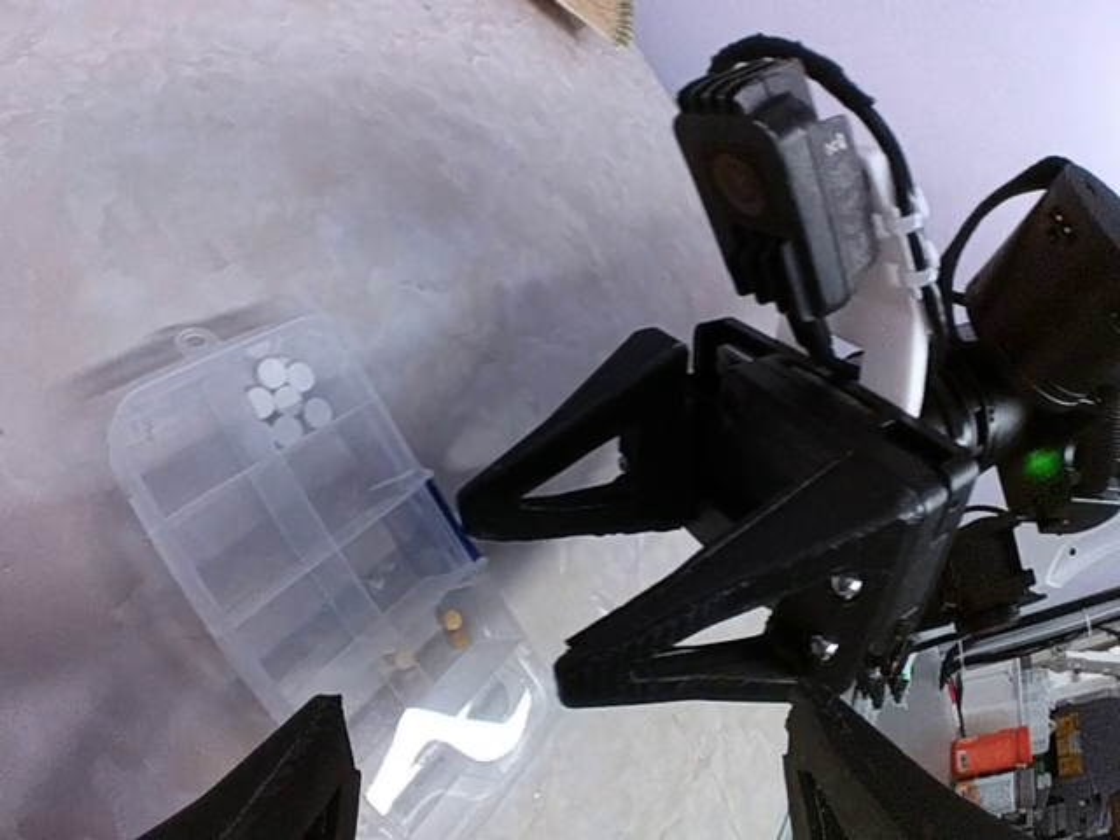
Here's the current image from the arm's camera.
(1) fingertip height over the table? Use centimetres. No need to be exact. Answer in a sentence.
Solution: The tips are 7 centimeters up.
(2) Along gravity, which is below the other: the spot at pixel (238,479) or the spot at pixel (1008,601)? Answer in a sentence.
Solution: The spot at pixel (238,479) is lower.
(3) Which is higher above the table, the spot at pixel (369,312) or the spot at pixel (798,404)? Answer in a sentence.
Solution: It's the spot at pixel (798,404).
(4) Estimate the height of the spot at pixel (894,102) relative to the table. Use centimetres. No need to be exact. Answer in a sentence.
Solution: It's 19 centimeters up.
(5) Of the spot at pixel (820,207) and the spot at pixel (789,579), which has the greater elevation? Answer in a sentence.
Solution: It's the spot at pixel (820,207).
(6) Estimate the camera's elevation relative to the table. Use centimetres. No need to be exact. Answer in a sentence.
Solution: It's 14 centimeters up.
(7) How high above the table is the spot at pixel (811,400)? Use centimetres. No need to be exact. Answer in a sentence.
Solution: Its height is 10 centimeters.
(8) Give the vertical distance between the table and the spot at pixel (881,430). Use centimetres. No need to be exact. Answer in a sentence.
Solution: It's 12 centimeters up.
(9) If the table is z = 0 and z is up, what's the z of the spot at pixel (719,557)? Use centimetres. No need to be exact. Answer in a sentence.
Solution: It's 9 centimeters up.
